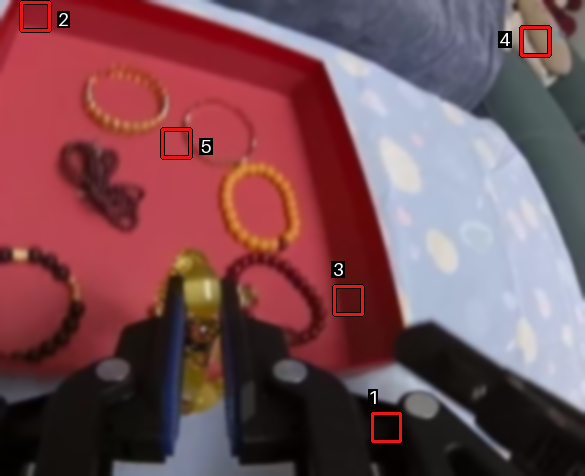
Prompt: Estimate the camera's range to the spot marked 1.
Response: approximately 3.1 inches

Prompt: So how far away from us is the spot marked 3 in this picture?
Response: approximately 10.9 inches

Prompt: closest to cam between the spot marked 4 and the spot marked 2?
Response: the spot marked 2

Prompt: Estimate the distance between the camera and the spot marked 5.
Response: approximately 10.5 inches

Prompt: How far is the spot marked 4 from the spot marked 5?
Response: approximately 74.1 inches

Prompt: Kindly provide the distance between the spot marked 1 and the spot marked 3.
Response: approximately 7.8 inches

